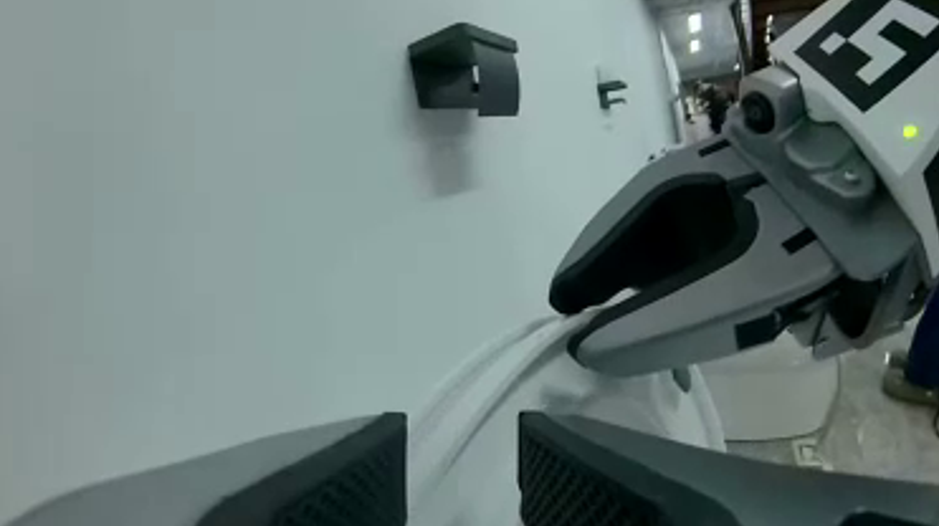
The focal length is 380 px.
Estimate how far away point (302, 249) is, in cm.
40.0
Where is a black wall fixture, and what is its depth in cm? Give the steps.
Location: (466, 69)
Edge pixels: (463, 24), (463, 107)
Size in the image = 107 - 24 = 83 px
Physical size: about 11.9 cm
Depth = focal length * physical size / size in the image = 380 * 11.9 / 83 = 54.5 cm
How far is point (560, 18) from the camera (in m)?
1.166
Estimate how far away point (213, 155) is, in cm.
32.7
